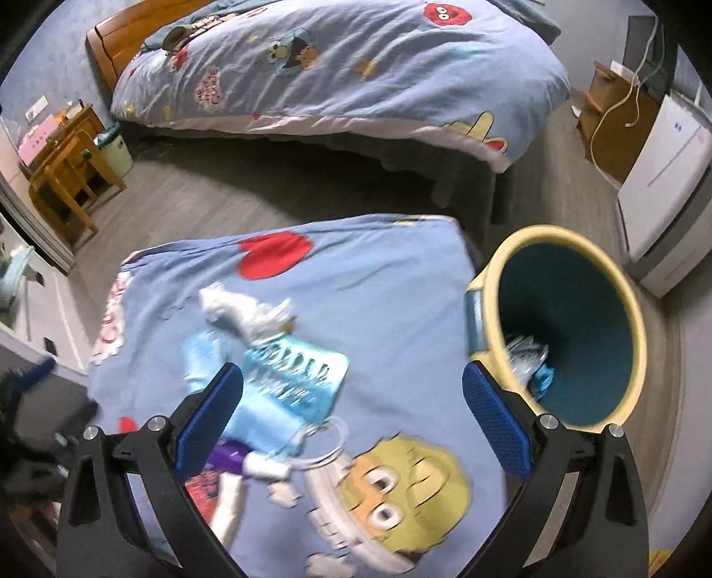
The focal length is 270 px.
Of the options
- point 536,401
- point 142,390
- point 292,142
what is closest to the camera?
point 142,390

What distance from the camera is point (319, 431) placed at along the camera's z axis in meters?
0.223

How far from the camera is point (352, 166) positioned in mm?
745

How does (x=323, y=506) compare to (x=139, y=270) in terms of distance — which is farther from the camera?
(x=139, y=270)

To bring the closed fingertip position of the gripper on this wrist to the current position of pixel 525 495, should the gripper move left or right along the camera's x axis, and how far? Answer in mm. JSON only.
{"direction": "right", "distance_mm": 38}

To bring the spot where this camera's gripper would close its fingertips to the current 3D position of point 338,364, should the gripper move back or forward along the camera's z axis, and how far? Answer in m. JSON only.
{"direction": "forward", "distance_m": 0.117}

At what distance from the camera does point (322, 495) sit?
19.3cm

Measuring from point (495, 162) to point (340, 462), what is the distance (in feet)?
1.154

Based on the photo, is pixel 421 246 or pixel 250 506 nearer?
pixel 250 506

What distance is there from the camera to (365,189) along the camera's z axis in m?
0.699

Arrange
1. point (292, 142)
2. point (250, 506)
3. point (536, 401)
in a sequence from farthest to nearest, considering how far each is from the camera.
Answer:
1. point (292, 142)
2. point (536, 401)
3. point (250, 506)

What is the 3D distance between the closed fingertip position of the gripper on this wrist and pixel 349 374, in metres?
0.122

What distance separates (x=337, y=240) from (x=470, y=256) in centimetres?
16.0

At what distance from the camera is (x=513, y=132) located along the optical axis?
0.233 metres

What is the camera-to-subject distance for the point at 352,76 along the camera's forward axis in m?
0.365

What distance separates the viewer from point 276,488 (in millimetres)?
197

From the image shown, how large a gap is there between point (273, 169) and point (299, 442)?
78.8 cm

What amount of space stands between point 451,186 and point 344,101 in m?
0.244

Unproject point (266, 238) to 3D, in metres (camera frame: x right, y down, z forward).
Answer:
(-0.104, -0.064, 0.315)

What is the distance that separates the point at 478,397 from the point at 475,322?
6.36 inches

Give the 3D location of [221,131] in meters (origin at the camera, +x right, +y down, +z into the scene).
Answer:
(-0.426, -0.520, 0.707)

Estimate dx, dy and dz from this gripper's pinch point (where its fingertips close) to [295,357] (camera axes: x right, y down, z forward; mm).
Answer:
(-55, 26, 122)

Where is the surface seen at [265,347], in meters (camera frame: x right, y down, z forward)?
(-0.086, 0.055, 0.257)

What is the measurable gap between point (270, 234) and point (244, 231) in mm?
400

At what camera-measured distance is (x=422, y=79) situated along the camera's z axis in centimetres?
28.5

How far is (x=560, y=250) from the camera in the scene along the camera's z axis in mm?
284

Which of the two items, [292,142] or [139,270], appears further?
[292,142]
